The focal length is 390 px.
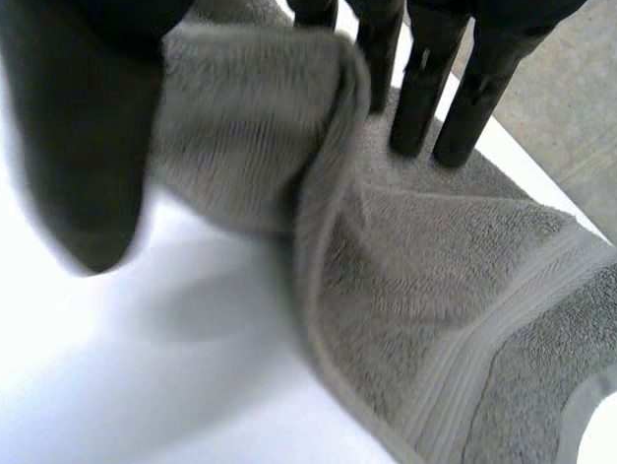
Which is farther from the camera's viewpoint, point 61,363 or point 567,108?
point 567,108

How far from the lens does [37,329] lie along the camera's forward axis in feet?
0.781

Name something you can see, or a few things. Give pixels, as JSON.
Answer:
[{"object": "towel", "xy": [318, 124]}]

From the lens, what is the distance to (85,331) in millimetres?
246

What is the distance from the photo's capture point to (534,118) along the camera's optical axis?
63.2cm

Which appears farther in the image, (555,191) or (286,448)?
(555,191)

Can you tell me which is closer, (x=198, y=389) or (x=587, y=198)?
(x=198, y=389)

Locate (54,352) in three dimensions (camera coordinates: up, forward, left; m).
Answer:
(-0.074, 0.235, 0.156)

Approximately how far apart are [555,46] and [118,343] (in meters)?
0.718

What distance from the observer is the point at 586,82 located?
574 mm

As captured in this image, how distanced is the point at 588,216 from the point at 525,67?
0.261m

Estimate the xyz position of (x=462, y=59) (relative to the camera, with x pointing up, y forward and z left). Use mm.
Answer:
(320, 716, -285)

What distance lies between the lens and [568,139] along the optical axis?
59.7 cm

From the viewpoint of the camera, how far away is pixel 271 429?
25.8cm

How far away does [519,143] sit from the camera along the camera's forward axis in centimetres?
65.2

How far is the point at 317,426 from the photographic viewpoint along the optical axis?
10.50 inches

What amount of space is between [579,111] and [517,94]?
101mm

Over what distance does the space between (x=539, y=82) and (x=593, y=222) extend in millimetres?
237
